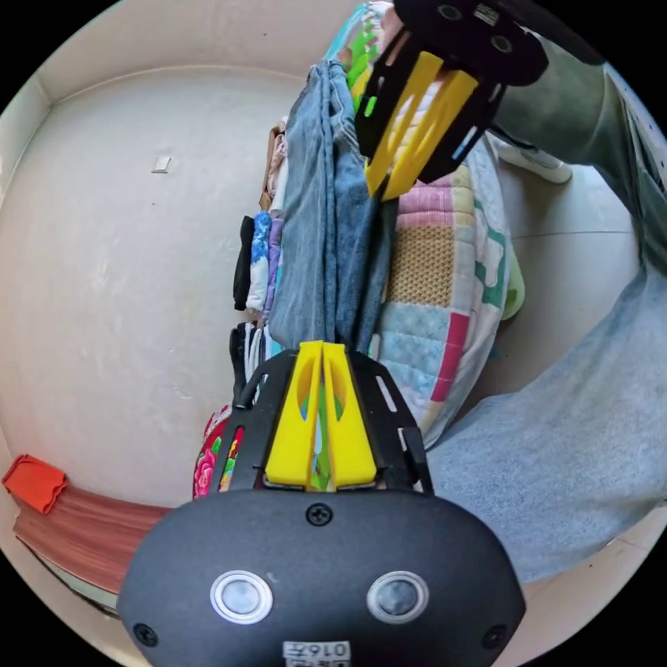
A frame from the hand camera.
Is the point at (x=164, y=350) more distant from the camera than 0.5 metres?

yes

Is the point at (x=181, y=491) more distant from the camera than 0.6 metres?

yes

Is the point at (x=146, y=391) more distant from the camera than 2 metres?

no

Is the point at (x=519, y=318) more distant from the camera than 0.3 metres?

yes

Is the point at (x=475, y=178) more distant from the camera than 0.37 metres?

no

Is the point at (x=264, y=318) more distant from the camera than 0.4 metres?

yes

